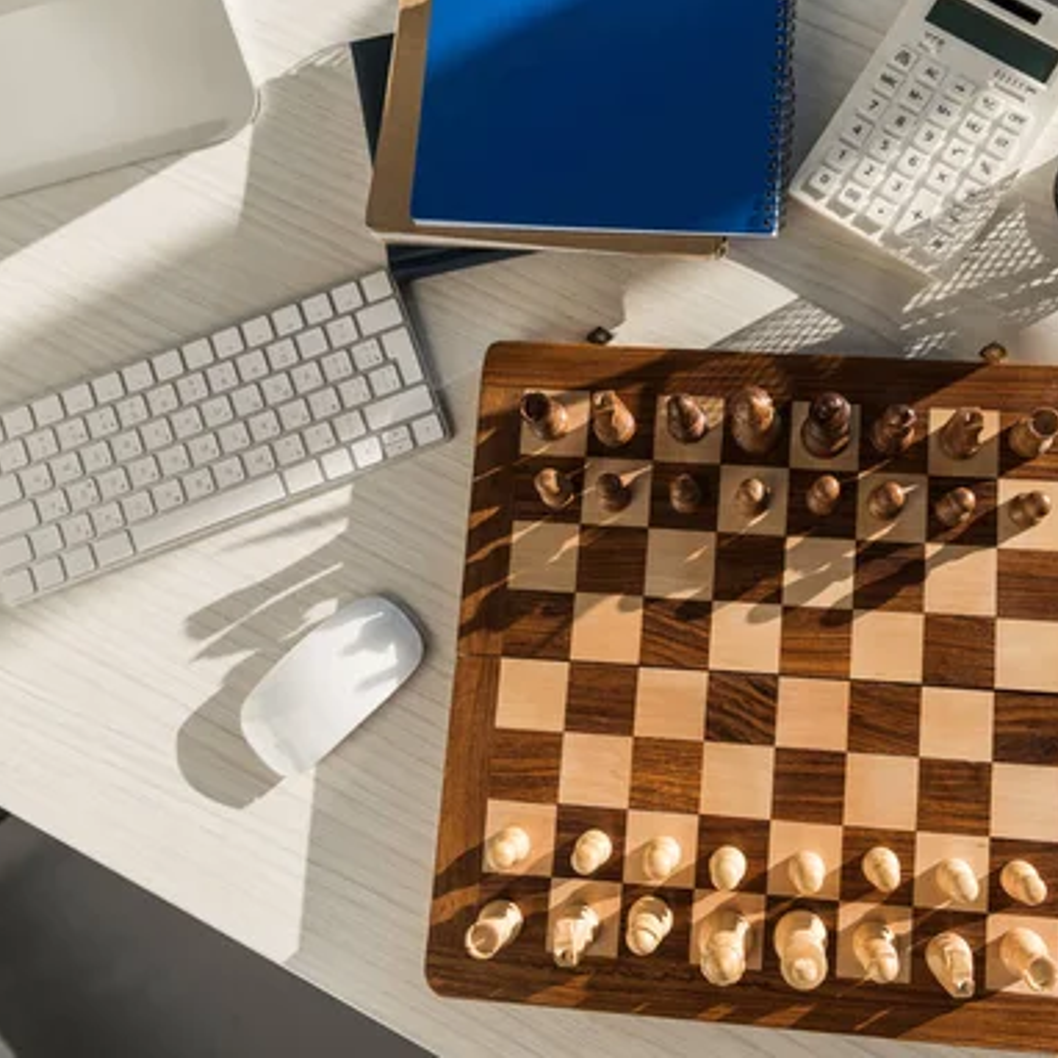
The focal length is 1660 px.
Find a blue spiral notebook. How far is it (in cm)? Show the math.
Pixel: (605, 109)
Endpoints: (422, 112), (790, 106)
Span in pixels = √((790 − 422)² + (112 − 106)²) = 368 px
Actual span ≈ 20.3 cm
Distance = focal length × actual span ÷ span in pixels = 1660 × 20.3 ÷ 368 = 91.6 cm
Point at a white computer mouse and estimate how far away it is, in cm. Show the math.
Pixel: (330, 682)
Endpoints: (256, 751), (408, 613)
Span in pixels = √((408 − 256)² + (751 − 613)²) = 205 px
Actual span ≈ 11.2 cm
Distance = focal length × actual span ÷ span in pixels = 1660 × 11.2 ÷ 205 = 90.7 cm
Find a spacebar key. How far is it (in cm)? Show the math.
Pixel: (209, 513)
Endpoints: (134, 541), (281, 483)
Span in pixels = √((281 − 134)² + (541 − 483)²) = 158 px
Actual span ≈ 8.9 cm
Distance = focal length × actual span ÷ span in pixels = 1660 × 8.9 ÷ 158 = 93.5 cm
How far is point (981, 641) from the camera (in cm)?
89.3
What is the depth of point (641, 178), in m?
0.91
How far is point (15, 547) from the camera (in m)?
0.94
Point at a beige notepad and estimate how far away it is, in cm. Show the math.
Pixel: (405, 164)
Endpoints: (386, 101), (721, 256)
Span in pixels = √((721 − 386)² + (256 − 101)²) = 369 px
Actual span ≈ 20.9 cm
Distance = focal length × actual span ÷ span in pixels = 1660 × 20.9 ÷ 369 = 94.0 cm
